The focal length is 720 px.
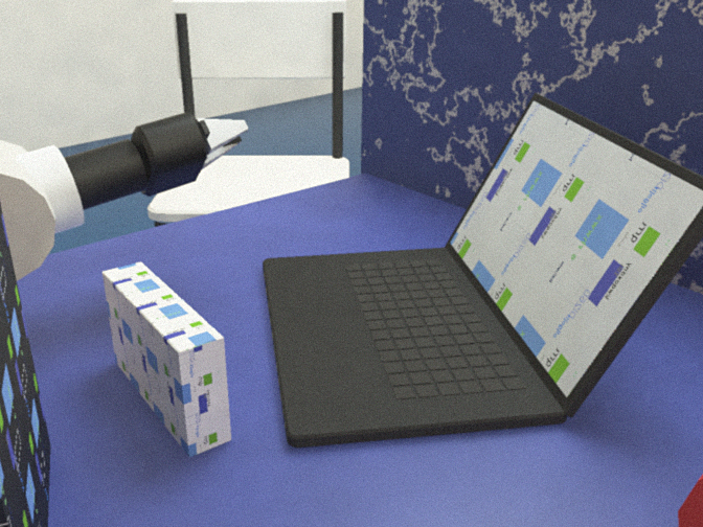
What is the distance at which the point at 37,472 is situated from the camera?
0.457 m

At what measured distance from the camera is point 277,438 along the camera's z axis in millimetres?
561

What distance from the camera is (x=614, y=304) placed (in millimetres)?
574

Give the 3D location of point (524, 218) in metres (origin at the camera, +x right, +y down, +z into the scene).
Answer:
(0.176, -0.046, 0.738)

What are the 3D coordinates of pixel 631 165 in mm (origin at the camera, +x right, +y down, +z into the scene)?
(236, -83, 618)

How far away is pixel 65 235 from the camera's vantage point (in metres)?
2.556

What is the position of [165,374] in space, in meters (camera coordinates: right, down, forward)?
(-0.141, 0.084, 0.536)

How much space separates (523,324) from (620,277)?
0.386 feet

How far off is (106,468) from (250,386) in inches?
5.69

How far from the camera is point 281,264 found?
828 mm

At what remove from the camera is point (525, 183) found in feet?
2.498

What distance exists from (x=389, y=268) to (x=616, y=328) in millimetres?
306

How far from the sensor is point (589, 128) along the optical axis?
695mm

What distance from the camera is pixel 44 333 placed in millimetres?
702

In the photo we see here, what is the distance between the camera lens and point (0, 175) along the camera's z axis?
0.582 meters
